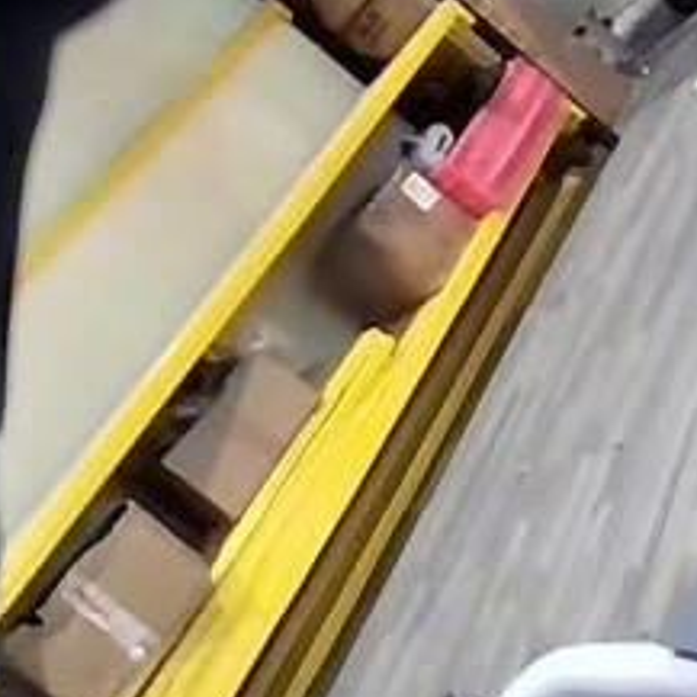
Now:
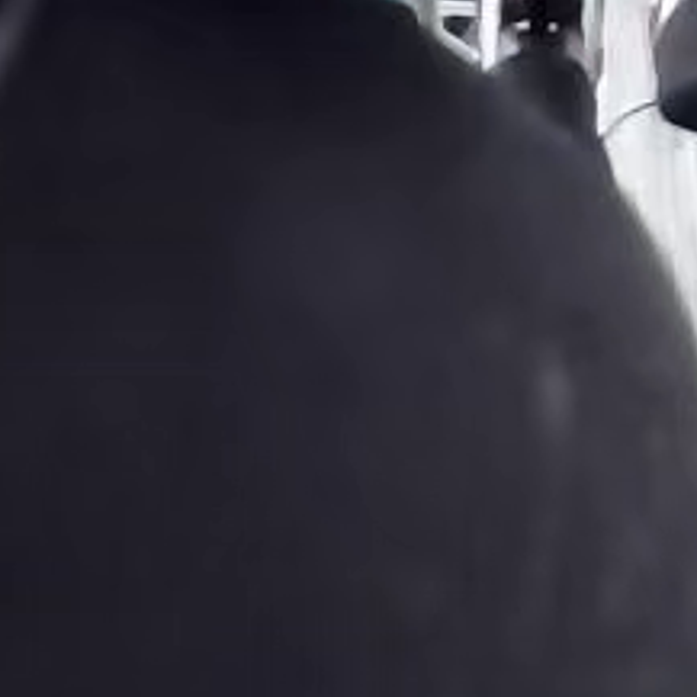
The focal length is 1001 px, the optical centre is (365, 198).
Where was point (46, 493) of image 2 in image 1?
on the gripper
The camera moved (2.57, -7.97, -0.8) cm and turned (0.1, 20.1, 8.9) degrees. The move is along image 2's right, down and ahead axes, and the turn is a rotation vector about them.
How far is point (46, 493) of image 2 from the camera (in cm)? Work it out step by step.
Same point in image 1: it moves with the camera, so can't triangulate
Depth ≈ 5.3 cm
